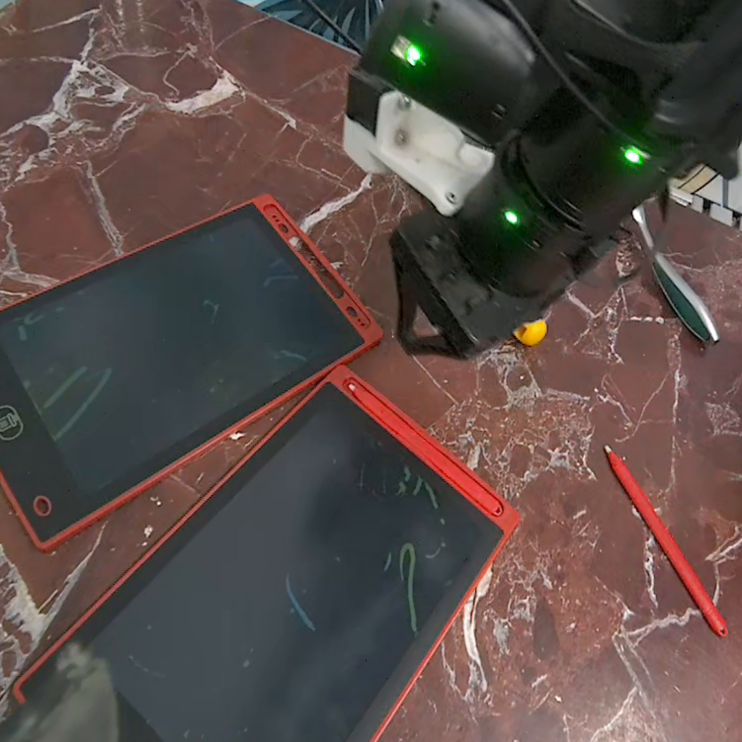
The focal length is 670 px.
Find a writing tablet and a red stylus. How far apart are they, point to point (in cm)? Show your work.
Writing tablet: at (269, 632), depth: about 33.5 cm
Red stylus: at (637, 496), depth: about 42.1 cm
Difference in the image plane: about 21.5 cm
Depth difference = 42.1 - 33.5 = 8.6 cm
Distance = sqrt(difference in the image plane^2 + depth difference^2) = sqrt(21.5^2 + 8.6^2) = 23.2 cm
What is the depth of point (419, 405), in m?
0.431
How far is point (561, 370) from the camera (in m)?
0.470
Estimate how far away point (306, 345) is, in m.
0.434
